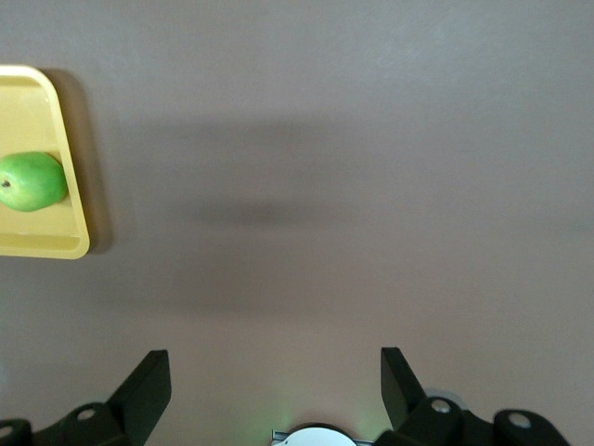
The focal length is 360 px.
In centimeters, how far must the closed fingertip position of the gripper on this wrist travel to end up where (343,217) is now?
33.0

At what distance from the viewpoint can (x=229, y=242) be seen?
0.516 metres

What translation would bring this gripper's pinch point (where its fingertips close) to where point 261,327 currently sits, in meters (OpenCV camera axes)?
(-0.049, 0.102, 0.400)

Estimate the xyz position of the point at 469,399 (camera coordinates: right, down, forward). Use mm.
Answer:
(268, 275, 561)

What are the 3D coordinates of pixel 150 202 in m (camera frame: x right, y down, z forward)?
(-0.212, -0.032, 0.510)

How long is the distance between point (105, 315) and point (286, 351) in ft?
1.018

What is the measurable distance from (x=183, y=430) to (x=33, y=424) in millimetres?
327

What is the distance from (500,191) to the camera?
440mm

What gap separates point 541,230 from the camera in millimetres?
451

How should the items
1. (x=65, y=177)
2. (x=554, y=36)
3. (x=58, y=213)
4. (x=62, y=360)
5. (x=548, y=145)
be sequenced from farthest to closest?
1. (x=62, y=360)
2. (x=58, y=213)
3. (x=65, y=177)
4. (x=548, y=145)
5. (x=554, y=36)

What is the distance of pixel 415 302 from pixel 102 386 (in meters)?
0.587

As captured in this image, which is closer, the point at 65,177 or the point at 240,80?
the point at 240,80

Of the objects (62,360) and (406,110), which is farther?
(62,360)

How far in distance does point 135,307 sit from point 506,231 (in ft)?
1.846

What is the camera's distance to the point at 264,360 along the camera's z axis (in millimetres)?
588

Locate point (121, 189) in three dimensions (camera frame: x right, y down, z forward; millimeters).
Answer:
(-254, -50, 509)

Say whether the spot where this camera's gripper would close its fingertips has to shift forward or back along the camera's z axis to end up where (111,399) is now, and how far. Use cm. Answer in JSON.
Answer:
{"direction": "back", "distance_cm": 4.8}

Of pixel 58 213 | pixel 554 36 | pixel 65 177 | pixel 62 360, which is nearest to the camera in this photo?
pixel 554 36

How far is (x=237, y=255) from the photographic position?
0.523 meters

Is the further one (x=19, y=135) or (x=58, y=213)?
(x=58, y=213)

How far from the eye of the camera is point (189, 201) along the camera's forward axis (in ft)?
1.644

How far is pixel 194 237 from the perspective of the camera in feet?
1.711

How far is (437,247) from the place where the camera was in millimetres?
477

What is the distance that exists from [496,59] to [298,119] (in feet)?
0.749

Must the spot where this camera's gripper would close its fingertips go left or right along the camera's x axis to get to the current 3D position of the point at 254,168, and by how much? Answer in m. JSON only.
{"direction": "left", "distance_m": 0.048}

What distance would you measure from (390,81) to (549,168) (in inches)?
8.53

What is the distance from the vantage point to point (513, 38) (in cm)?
38.0
